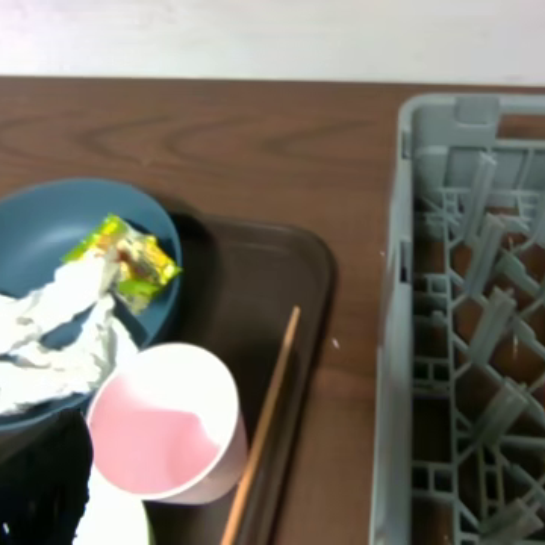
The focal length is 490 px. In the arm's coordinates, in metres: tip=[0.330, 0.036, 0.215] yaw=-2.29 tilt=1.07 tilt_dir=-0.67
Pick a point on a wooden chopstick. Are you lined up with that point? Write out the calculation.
Wooden chopstick: pixel (270, 403)
Where the gripper would land if it went straight down: below the picture
Gap right in the picture ≈ -0.050 m
Gap up in the picture ≈ 0.093 m
Picture right, in the arm's axes = (cos(yaw), sin(yaw)) = (cos(-2.29), sin(-2.29)) = (-0.659, -0.752)
Picture up, in the arm's axes = (-sin(yaw), cos(yaw)) = (0.752, -0.659)
Move = gap right × picture right + gap up × picture up = -0.050 × (-0.659, -0.752) + 0.093 × (0.752, -0.659) = (0.103, -0.024) m
New position = tip + move = (0.330, 0.036) + (0.103, -0.024) = (0.433, 0.012) m
Distance to move = √(0.103² + (-0.024)²) = 0.106 m
Lined up (within 0.02 m)? 0.106 ≥ 0.02, so no
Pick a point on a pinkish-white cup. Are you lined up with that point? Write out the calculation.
Pinkish-white cup: pixel (165, 409)
Where the gripper would land if it went straight down: below the picture
Gap right in the picture ≈ -0.105 m
Gap up in the picture ≈ 0.077 m
Picture right, in the arm's axes = (cos(yaw), sin(yaw)) = (cos(-2.29), sin(-2.29)) = (-0.659, -0.752)
Picture up, in the arm's axes = (-sin(yaw), cos(yaw)) = (0.752, -0.659)
Move = gap right × picture right + gap up × picture up = -0.105 × (-0.659, -0.752) + 0.077 × (0.752, -0.659) = (0.127, 0.028) m
New position = tip + move = (0.330, 0.036) + (0.127, 0.028) = (0.457, 0.064) m
Distance to move = √(0.127² + 0.028²) = 0.130 m
Lined up (within 0.02 m)? 0.130 ≥ 0.02, so no
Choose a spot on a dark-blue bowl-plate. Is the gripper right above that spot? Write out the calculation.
Dark-blue bowl-plate: pixel (0, 252)
Where the gripper would land if it went straight down: below the picture
Gap right in the picture ≈ -0.271 m
Gap up in the picture ≈ 0.213 m
Picture right, in the arm's axes = (cos(yaw), sin(yaw)) = (cos(-2.29), sin(-2.29)) = (-0.659, -0.752)
Picture up, in the arm's axes = (-sin(yaw), cos(yaw)) = (0.752, -0.659)
Move = gap right × picture right + gap up × picture up = -0.271 × (-0.659, -0.752) + 0.213 × (0.752, -0.659) = (0.339, 0.063) m
New position = tip + move = (0.330, 0.036) + (0.339, 0.063) = (0.669, 0.099) m
Distance to move = √(0.339² + 0.063²) = 0.345 m
Lined up (within 0.02 m)? 0.345 ≥ 0.02, so no
